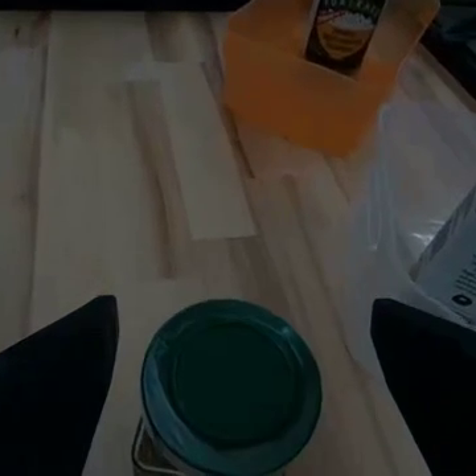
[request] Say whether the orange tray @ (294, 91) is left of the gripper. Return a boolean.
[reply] False
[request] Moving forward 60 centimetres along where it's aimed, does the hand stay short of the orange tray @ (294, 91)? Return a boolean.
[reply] False
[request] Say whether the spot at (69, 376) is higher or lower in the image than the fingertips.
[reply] Lower.
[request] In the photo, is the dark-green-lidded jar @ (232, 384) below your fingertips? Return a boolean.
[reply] True.
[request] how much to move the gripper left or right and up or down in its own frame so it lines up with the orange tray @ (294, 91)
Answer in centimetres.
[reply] Right: 4.9 centimetres / up: 4.7 centimetres.
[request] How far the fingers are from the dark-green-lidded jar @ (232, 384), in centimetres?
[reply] 1.8 centimetres.
